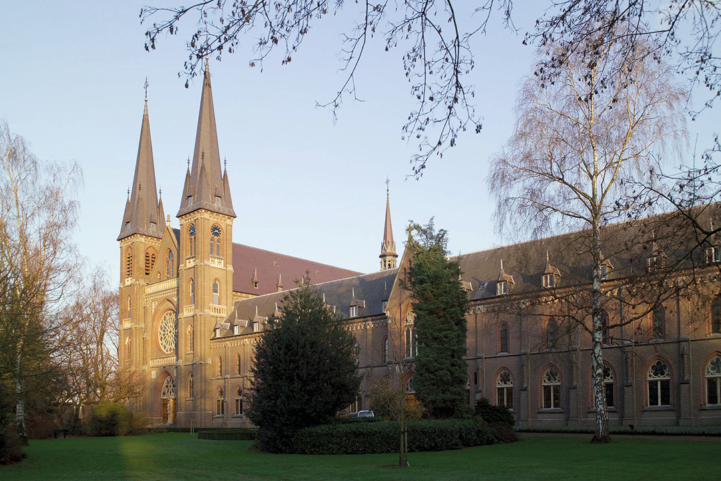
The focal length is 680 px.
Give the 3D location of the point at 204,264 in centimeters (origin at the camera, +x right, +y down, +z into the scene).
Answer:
(-1466, 223, 6378)

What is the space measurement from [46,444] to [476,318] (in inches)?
1044

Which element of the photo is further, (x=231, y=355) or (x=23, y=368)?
(x=231, y=355)

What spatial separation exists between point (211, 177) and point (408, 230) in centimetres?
3483

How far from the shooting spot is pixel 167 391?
6781 cm

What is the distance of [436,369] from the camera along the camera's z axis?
32656mm

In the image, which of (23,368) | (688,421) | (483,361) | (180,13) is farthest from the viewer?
(483,361)

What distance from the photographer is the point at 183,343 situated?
65.1m

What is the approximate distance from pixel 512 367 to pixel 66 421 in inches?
1587

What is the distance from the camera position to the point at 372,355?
51.5 metres

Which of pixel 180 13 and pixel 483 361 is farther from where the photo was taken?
pixel 483 361

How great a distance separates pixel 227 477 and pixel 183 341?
159ft

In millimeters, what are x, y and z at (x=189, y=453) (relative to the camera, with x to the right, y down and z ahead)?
(-7154, 8883, 28328)

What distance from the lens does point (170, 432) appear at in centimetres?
5650

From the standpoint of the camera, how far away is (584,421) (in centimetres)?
3788

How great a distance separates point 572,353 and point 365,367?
17.4 meters

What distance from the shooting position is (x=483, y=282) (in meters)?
45.7

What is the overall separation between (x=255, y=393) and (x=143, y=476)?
427 inches

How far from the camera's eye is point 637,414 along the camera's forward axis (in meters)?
36.0

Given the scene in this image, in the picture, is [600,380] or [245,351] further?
[245,351]

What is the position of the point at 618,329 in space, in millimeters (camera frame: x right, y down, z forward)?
(14519, 5015, 38156)

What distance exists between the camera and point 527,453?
76.9 feet

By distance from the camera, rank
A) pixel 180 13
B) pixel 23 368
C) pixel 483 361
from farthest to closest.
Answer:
pixel 483 361, pixel 23 368, pixel 180 13
